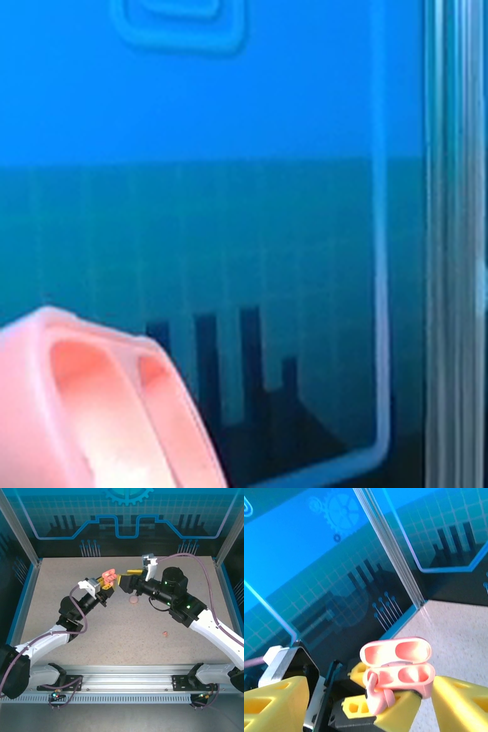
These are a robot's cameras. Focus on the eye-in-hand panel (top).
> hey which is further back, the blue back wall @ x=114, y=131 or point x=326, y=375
point x=326, y=375
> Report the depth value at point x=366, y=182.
813mm
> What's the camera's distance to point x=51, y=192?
619mm
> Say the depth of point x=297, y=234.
761mm
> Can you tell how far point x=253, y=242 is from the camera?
731mm
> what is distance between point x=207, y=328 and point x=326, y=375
133mm
